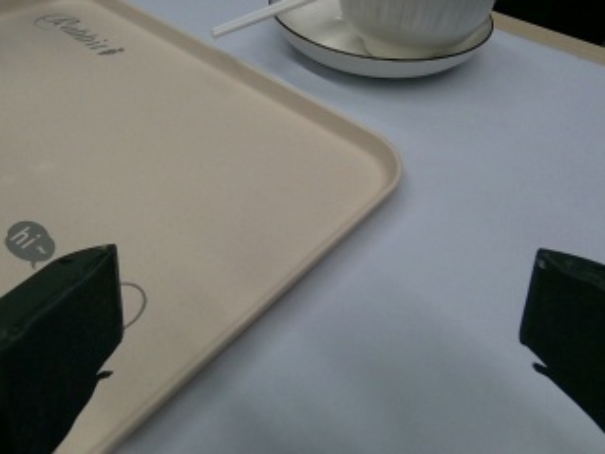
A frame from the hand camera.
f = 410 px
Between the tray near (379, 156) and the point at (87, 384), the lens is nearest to the point at (87, 384).
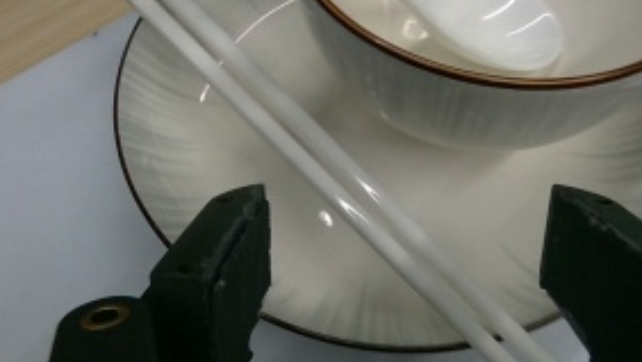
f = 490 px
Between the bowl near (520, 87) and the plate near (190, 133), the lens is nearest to the bowl.
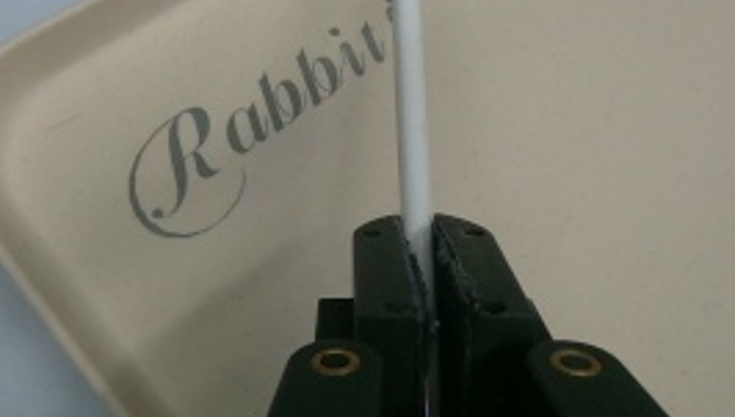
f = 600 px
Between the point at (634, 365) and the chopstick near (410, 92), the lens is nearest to the chopstick near (410, 92).
